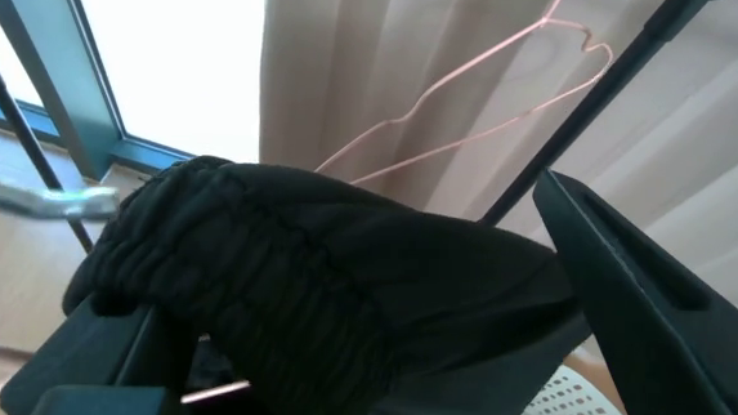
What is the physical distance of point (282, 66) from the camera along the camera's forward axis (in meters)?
0.676

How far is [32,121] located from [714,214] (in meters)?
1.753

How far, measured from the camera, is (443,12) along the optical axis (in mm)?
547

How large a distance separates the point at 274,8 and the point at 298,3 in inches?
1.53

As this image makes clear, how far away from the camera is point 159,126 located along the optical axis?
124.3cm

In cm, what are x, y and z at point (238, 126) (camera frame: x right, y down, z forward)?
(-36.9, -22.8, 115.9)

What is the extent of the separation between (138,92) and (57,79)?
0.668ft

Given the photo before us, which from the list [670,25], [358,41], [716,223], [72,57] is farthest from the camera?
[72,57]

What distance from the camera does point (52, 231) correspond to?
3.791ft

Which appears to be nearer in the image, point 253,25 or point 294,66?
point 294,66

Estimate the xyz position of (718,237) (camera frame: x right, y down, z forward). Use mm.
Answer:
(650, 56, 789)

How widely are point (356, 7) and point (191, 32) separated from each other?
1.754ft

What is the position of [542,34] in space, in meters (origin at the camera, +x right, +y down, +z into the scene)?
(0.226, -0.226, 0.542)

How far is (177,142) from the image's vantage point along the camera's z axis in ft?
4.244

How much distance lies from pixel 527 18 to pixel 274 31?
0.360m

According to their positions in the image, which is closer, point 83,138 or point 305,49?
point 305,49

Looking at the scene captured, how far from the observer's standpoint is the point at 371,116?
72.9cm

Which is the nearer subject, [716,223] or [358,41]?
[358,41]

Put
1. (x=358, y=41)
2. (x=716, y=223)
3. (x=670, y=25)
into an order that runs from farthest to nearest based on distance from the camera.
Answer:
(x=716, y=223)
(x=358, y=41)
(x=670, y=25)

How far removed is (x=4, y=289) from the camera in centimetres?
103.9

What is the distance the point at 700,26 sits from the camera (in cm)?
50.1

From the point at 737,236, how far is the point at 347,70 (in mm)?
767

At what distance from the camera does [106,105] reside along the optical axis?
1.158m
